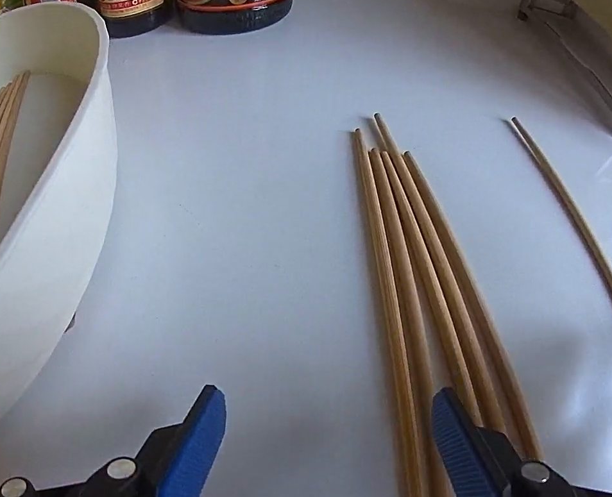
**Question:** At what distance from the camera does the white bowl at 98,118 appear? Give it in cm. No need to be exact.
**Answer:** 13 centimetres

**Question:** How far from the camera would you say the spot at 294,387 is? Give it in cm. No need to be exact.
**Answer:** 16 centimetres

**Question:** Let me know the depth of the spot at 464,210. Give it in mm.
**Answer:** 208 millimetres

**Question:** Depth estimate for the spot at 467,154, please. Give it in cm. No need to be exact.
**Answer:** 23 centimetres

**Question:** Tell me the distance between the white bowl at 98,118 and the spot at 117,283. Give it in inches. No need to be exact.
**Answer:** 3 inches

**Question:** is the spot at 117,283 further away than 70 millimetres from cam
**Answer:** yes

